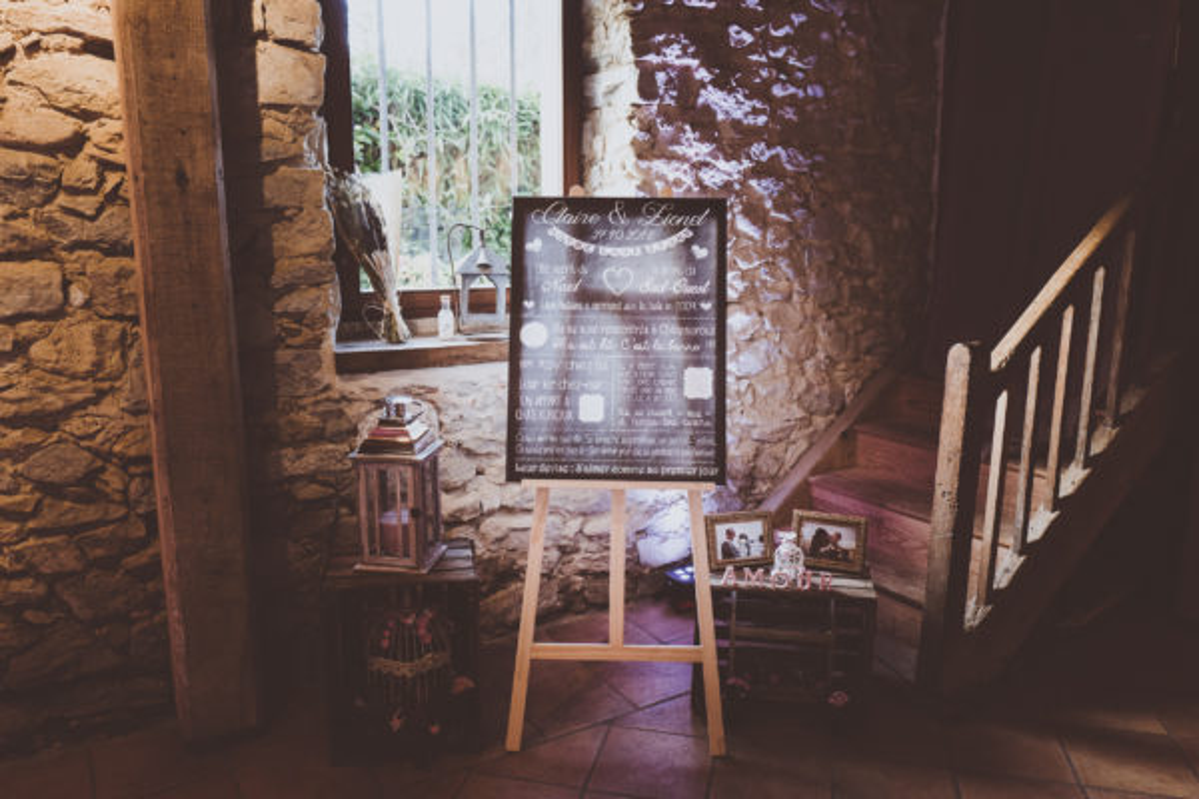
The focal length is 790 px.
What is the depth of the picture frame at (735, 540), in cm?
276.8
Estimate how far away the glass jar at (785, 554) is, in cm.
264.1
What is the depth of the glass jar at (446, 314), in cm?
305.7
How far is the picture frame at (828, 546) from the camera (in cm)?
273.2
